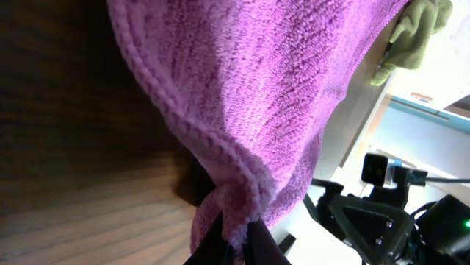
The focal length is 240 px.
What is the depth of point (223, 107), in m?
0.098
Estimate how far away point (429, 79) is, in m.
1.346
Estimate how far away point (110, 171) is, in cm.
7.9
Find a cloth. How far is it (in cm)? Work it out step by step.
Pixel: (427, 14)
Opposite edges: (394, 31), (424, 51)
Size in pixels = √((424 − 394)² + (51 − 31)²) = 36 px
Real size ≈ 6.5 cm
Distance = focal length × real size / size in pixels = 240 × 6.5 / 36 = 43.3 cm
